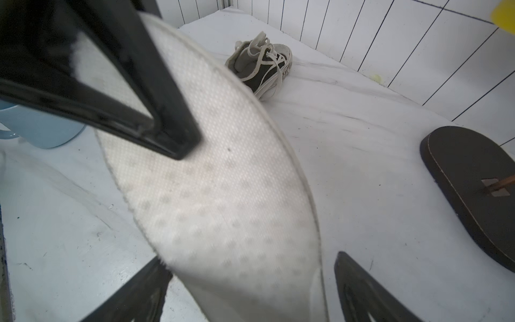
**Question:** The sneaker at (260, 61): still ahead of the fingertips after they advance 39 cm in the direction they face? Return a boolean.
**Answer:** false

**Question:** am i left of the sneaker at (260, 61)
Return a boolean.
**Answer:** true

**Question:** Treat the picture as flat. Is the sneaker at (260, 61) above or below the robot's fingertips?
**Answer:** above

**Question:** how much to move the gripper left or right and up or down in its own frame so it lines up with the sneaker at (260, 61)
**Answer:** right 1.5 cm / up 9.3 cm

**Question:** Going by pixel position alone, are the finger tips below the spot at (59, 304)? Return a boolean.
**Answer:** false

